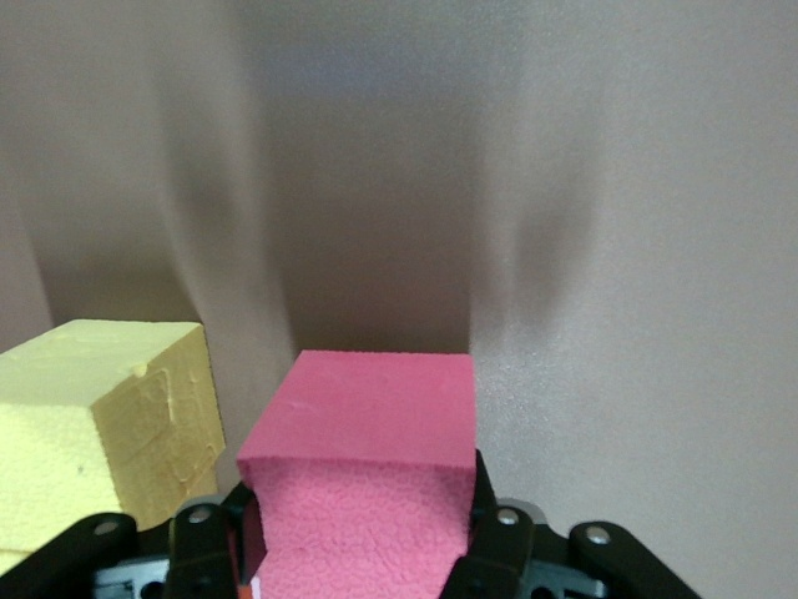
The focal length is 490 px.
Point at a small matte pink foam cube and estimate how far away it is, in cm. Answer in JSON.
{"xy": [355, 461], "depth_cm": 11.7}
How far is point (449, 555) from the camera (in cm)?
12.6
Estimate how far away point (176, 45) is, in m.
0.158
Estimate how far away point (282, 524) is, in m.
0.127
